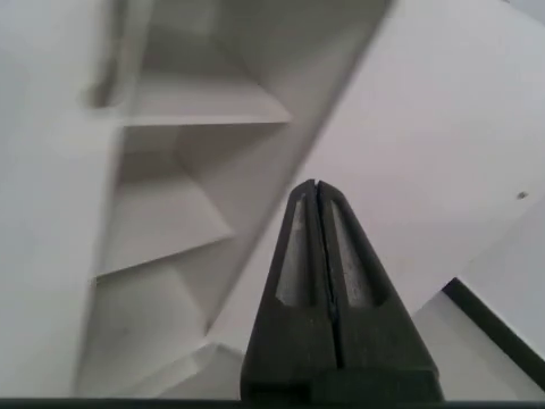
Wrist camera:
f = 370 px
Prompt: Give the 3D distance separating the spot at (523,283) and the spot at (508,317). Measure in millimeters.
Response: around 119 millimeters

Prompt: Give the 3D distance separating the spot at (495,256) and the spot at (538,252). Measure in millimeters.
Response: around 110 millimeters

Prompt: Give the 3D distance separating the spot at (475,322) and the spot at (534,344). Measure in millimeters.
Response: around 161 millimeters

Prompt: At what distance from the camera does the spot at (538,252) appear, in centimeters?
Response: around 97.9 centimeters

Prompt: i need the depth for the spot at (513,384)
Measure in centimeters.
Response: around 99.6 centimeters

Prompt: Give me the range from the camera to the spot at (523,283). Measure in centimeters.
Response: around 101.6 centimeters

